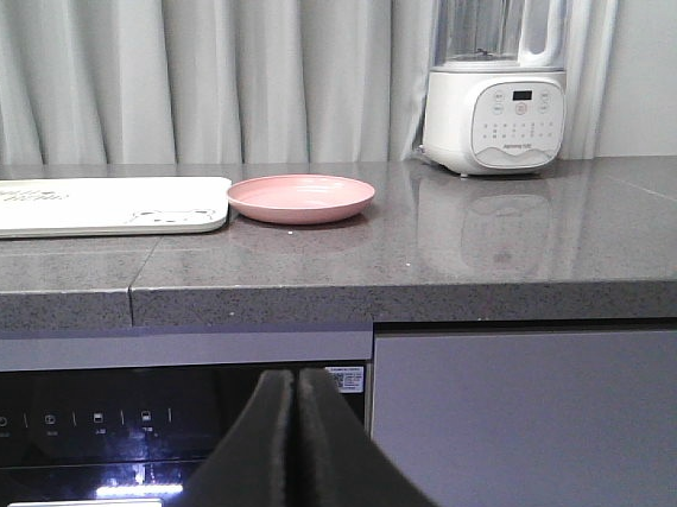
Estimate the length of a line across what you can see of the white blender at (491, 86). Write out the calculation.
Physical size ≈ 21.1 cm
Edges: (429, 85), (563, 89)
Apparent size = √((563 − 429)² + (89 − 85)²) = 134 px
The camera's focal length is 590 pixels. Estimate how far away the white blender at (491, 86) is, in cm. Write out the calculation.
Depth = focal length × physical size / apparent size = 590 × 21.1 / 134 = 92.9 cm
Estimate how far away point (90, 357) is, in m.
0.573
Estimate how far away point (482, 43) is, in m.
1.073
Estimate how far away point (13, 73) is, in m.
1.071
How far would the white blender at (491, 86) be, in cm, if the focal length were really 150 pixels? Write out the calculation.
Depth = focal length × physical size / apparent size = 150 × 21.1 / 134 = 23.6 cm
